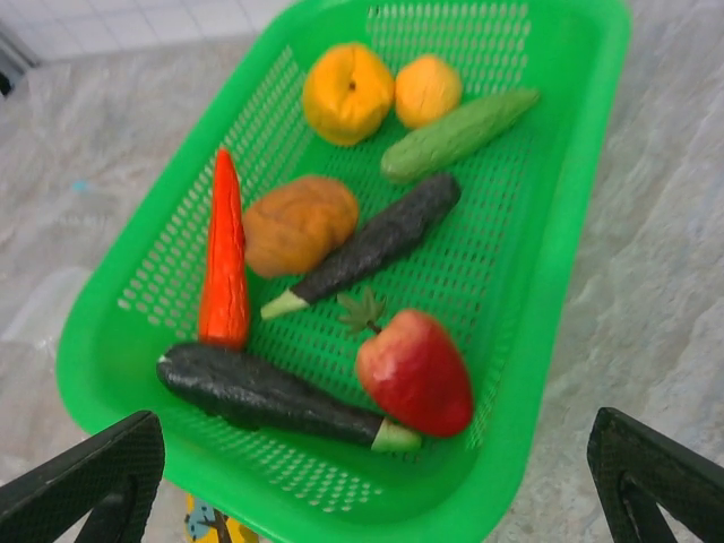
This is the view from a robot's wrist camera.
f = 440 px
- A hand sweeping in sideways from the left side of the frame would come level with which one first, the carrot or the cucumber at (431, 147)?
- the carrot
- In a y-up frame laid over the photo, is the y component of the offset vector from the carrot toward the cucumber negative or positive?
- positive
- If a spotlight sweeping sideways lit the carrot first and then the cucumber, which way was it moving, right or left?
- right
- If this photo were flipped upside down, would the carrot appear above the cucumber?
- yes
